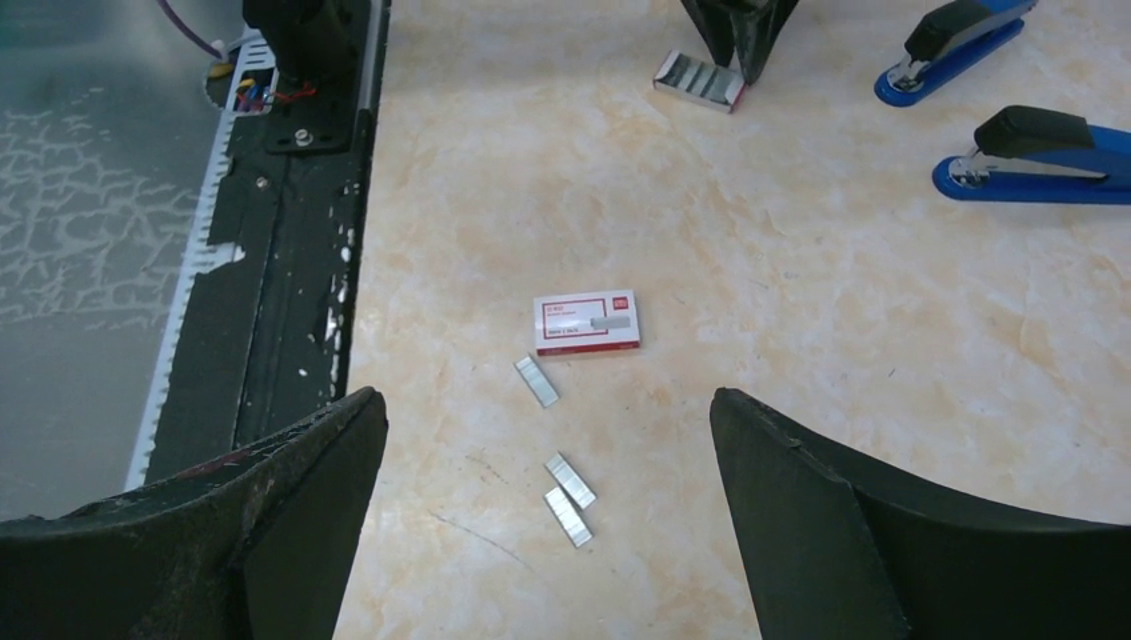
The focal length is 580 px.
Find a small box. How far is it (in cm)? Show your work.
Location: (587, 323)
Edges: (535, 326), (636, 318)
Span in the image = sqrt((636 - 535)^2 + (326 - 318)^2) = 101 px
Actual span ≈ 6.8 cm
Distance = focal length * actual span / span in the image = 580 * 6.8 / 101 = 39.0 cm
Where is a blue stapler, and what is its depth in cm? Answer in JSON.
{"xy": [1046, 159], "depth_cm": 38.5}
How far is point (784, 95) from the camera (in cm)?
47.7
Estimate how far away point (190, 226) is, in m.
0.443
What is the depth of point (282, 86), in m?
0.492
